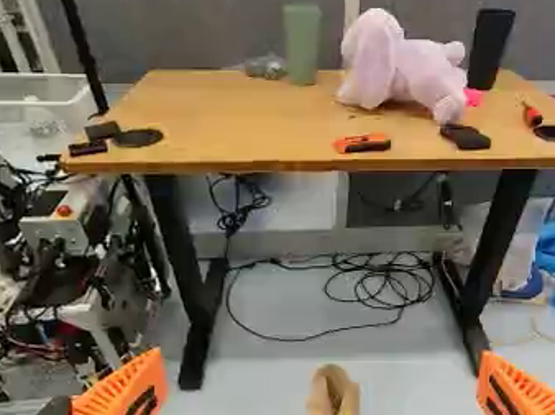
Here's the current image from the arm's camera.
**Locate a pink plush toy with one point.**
[401, 64]

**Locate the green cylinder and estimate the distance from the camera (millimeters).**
[302, 43], 992 millimetres

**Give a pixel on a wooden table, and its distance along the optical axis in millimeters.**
[232, 133], 783 millimetres

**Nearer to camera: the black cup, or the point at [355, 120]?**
The point at [355, 120].

